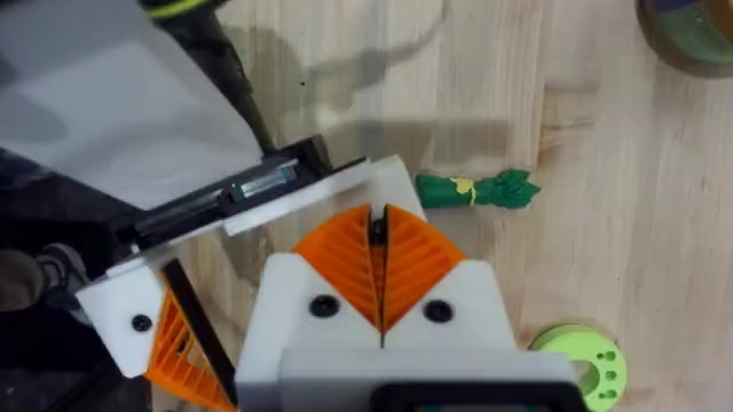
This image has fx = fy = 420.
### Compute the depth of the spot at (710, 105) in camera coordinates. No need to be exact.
Somewhere near 36 cm.

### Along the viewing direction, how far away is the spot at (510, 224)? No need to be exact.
38 cm from the camera.

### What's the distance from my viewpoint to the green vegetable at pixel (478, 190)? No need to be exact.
Around 36 cm.

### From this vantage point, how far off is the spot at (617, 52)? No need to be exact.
The spot at (617, 52) sits about 35 cm away.

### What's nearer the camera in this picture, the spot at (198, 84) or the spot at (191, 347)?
Going with the spot at (198, 84).

